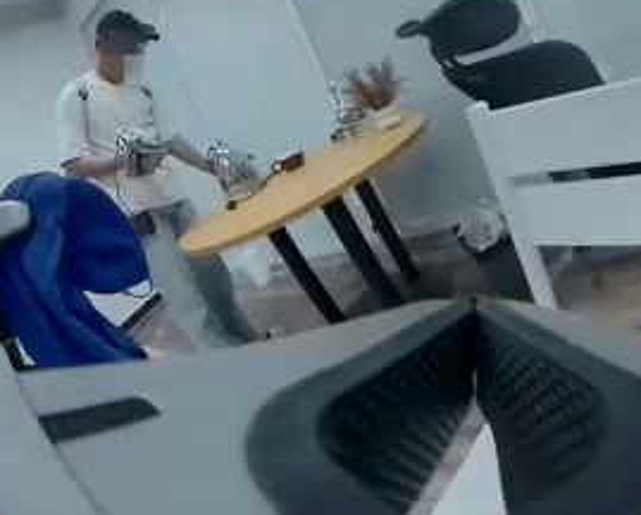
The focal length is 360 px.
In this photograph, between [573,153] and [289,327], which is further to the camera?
[289,327]

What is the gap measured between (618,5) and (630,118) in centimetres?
130.1

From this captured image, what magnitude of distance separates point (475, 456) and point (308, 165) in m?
1.11

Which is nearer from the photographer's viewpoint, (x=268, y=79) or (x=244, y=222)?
(x=244, y=222)

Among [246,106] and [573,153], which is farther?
[246,106]

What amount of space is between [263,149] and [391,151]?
1.48 meters

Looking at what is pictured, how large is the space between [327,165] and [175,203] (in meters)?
0.76

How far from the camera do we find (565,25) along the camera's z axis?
101.9 centimetres

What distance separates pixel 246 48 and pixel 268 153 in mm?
643

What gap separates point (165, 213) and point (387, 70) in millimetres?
1054

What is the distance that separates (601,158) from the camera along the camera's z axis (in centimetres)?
33.2

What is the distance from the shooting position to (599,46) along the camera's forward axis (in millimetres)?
991

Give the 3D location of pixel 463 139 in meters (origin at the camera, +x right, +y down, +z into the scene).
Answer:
(0.680, -0.561, 1.614)

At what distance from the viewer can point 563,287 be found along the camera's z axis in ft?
3.74

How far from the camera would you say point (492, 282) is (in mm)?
1210

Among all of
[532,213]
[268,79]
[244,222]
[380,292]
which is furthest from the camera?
[268,79]

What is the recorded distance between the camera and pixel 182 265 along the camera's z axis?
1.61 metres

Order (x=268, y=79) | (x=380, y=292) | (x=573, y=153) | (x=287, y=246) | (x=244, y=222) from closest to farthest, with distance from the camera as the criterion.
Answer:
1. (x=573, y=153)
2. (x=244, y=222)
3. (x=380, y=292)
4. (x=287, y=246)
5. (x=268, y=79)

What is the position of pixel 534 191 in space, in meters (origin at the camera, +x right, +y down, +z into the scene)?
(0.298, -0.079, 0.446)

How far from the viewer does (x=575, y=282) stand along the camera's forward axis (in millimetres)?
1110

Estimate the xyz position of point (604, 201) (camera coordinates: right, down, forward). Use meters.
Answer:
(0.356, -0.049, 0.366)

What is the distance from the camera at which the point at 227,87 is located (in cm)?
217.6

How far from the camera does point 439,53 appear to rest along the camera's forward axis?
68.7 cm
